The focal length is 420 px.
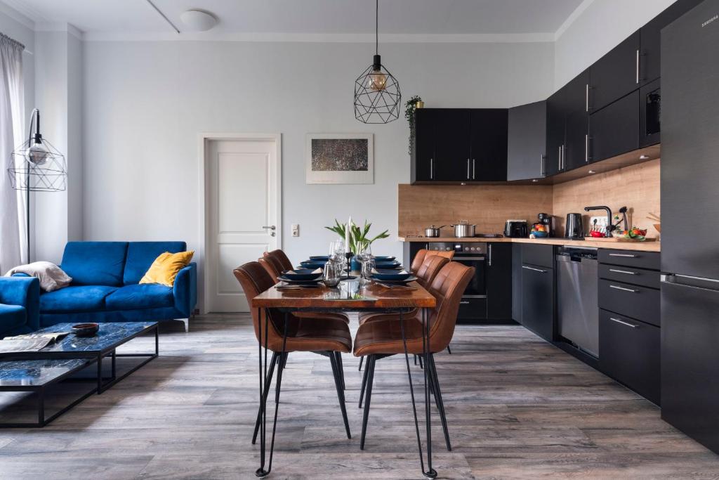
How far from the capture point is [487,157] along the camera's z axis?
4.52 metres

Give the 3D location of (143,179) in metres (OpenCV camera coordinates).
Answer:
(-2.52, -0.71, 4.86)

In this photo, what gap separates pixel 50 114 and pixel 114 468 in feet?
14.3

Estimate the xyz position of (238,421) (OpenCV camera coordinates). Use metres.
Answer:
(-0.64, 0.95, 2.18)

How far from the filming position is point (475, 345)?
3.62m

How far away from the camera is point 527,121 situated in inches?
168

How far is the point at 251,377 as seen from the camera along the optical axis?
284cm

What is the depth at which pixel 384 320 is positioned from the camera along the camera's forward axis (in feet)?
7.84

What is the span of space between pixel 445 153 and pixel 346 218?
1350 millimetres

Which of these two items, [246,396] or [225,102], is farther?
[225,102]

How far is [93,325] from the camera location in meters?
2.85

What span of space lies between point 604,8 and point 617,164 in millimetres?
1580

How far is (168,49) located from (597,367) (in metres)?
5.31

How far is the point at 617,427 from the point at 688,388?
38 centimetres

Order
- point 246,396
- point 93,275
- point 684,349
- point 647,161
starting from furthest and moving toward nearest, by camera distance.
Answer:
1. point 93,275
2. point 647,161
3. point 246,396
4. point 684,349

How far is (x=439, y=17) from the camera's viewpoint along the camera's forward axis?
441 cm

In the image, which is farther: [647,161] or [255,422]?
[647,161]

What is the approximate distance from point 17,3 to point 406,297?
16.7 ft

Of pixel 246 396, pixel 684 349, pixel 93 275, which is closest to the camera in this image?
pixel 684 349

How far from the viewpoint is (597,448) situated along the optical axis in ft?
6.25

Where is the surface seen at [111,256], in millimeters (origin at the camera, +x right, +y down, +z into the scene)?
(-2646, 180, 4441)

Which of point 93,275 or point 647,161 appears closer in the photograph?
point 647,161

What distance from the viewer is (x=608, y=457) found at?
6.02 feet
